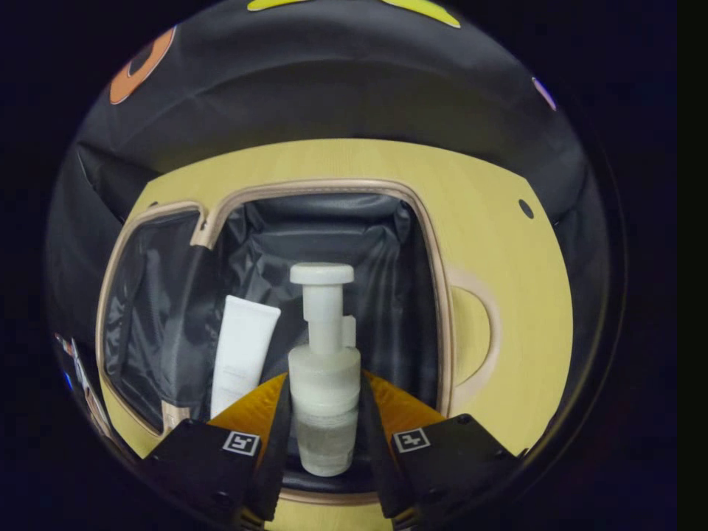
What's the depth of the white tube at <242, 350> in this frame? Round it. Tell me briefly.
Seen from the camera, the white tube at <242, 350> lies at a depth of 18 cm.
In this picture, how far from the camera is the wooden table at <515, 295>? Round it. Tell me briefly.
Along the camera's viewing axis, the wooden table at <515, 295> is 26 cm out.
Tell me by how much point <515, 243> is farther from the camera than point <346, 369>. Round it. Tell me briefly.
How much farther point <515, 243> is than point <346, 369> from the camera: 20 cm.
The white tube at <242, 350> and point <466, 141>: distance? Round it. Tell me briefly.
A string stretched from the white tube at <242, 350> to point <466, 141> would measure 57 cm.
Quick one: point <186, 155> or the white pump bottle at <323, 369>, which is farther out from the camera? Tell me briefly.
For the white pump bottle at <323, 369> versus point <186, 155>, the deeper object is point <186, 155>.
